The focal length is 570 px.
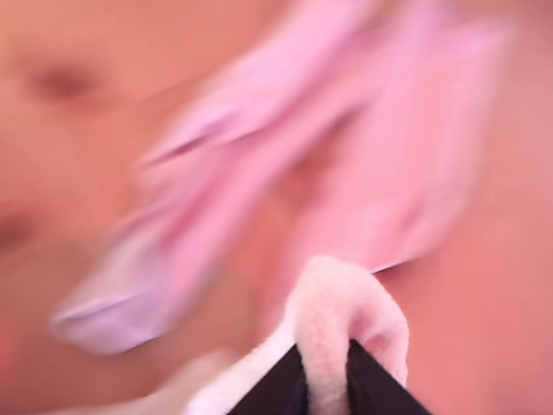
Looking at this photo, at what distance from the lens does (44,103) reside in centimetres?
30.2

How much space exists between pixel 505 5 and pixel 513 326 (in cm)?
23.3

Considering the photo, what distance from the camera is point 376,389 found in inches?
3.98

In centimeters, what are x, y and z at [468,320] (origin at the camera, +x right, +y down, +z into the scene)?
(10.7, 6.3, 31.0)

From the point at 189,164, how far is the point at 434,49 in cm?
17.7

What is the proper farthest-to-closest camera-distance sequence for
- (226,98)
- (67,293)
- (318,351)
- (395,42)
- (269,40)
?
(395,42), (269,40), (226,98), (67,293), (318,351)

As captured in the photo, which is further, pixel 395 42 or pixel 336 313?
pixel 395 42

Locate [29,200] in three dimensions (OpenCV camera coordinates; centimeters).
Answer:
(-11.8, -0.3, 28.3)

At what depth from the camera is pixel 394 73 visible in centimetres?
34.2

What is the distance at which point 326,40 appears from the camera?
0.328 meters

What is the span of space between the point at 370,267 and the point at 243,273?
0.066m

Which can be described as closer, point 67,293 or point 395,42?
point 67,293

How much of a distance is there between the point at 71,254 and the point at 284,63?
0.147 m

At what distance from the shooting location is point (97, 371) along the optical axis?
10.31 inches

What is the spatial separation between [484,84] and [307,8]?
13.1 cm

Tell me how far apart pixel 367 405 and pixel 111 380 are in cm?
19.4

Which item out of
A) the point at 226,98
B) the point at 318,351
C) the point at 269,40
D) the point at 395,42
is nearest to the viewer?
the point at 318,351

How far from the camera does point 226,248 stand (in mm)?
295

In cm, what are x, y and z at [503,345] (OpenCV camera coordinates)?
(12.7, 7.7, 30.9)

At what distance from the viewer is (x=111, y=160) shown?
11.77 inches

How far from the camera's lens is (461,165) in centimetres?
34.7

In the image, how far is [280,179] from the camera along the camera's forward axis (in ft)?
1.037

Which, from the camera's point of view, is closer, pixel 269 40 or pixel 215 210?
pixel 215 210
